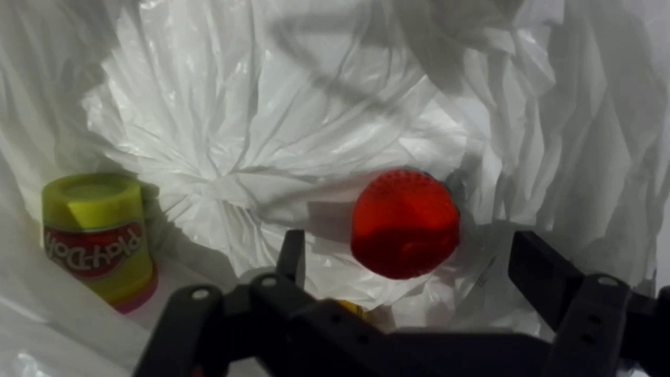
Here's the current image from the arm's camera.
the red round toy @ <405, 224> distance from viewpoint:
15 cm
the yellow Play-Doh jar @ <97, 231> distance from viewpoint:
16 cm
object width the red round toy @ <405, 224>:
4 cm
